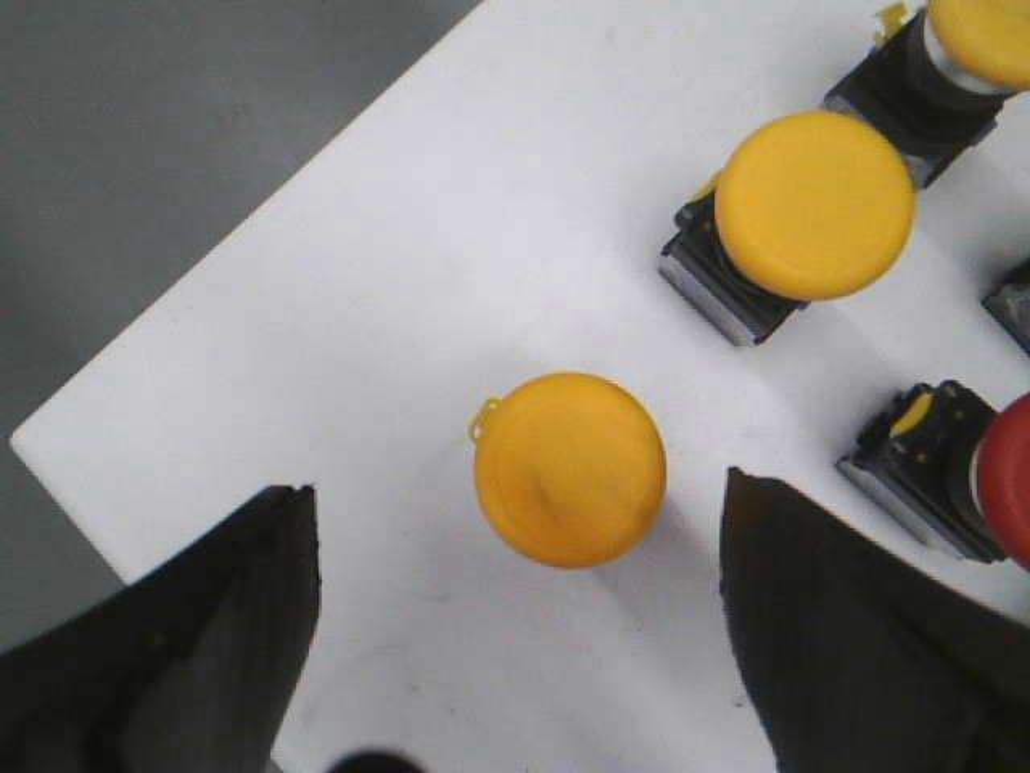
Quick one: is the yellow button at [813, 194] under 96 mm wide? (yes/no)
yes
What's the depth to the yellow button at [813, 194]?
160 mm
